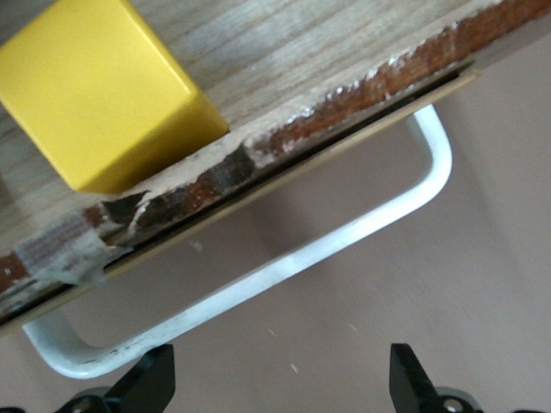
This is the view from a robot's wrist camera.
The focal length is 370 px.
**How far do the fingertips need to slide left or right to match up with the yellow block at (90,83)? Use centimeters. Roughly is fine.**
Something like 6 centimeters to the left.

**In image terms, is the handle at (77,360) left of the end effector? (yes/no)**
Yes.

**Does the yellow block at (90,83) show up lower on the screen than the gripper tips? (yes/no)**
No.

